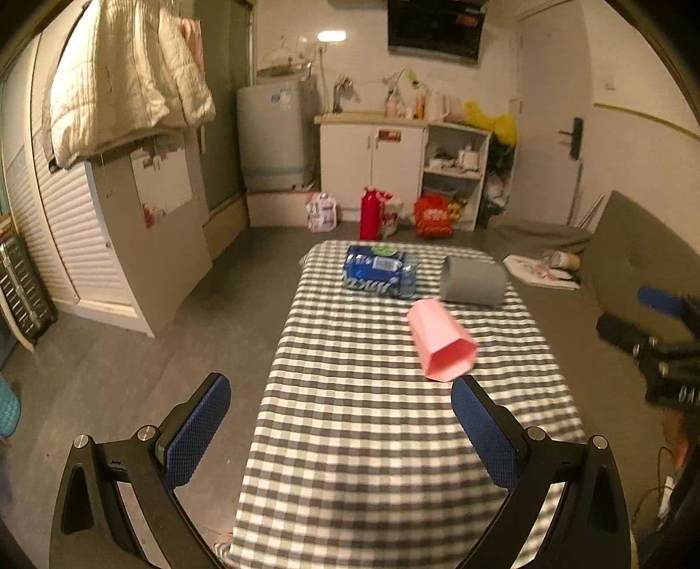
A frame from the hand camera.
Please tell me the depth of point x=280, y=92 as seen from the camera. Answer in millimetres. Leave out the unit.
1311
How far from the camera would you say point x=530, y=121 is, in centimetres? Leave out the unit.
125.7
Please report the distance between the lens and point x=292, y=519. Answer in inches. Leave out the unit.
6.9
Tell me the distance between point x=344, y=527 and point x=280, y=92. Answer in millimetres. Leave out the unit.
1936
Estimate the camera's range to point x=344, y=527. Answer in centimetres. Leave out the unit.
17.0
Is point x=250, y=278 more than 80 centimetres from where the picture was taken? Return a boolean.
True
